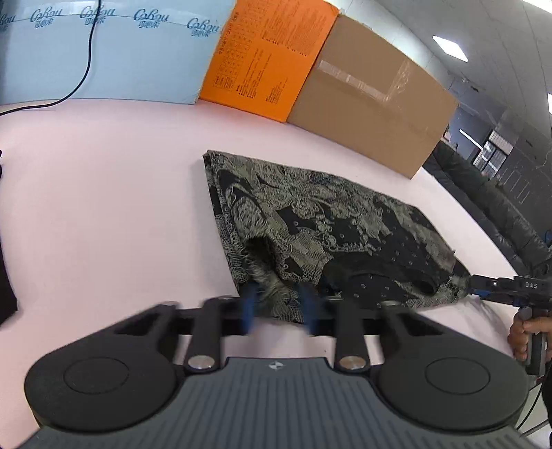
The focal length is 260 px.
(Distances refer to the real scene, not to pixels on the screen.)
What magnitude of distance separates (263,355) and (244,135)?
0.336 metres

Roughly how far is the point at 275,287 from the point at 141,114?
1.041 ft

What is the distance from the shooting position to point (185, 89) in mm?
382

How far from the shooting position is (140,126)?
0.938 ft

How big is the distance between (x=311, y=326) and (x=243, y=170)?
20.0cm

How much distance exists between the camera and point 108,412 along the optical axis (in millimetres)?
36

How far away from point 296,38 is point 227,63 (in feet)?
0.476

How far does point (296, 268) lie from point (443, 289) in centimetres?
20.7

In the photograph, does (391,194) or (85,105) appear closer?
(85,105)

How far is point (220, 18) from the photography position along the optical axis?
12.34 inches

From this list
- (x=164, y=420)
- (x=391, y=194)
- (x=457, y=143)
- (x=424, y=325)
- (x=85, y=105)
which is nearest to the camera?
(x=164, y=420)

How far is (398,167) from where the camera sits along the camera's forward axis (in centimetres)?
66.0

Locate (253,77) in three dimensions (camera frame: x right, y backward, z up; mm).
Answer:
(-44, -454, 296)

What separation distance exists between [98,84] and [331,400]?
455 mm

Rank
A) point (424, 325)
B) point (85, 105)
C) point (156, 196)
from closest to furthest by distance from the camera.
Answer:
1. point (424, 325)
2. point (156, 196)
3. point (85, 105)

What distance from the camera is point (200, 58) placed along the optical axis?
1.159 ft

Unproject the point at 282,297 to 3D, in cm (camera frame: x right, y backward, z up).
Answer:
(0.4, -16.3, -4.6)

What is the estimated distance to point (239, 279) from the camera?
0.168 m

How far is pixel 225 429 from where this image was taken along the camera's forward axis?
0.038m

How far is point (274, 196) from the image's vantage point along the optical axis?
26.4cm

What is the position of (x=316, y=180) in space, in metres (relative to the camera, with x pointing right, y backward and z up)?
(0.051, -0.320, 0.057)

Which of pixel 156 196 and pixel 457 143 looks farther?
pixel 457 143

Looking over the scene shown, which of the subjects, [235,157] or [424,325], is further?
[235,157]
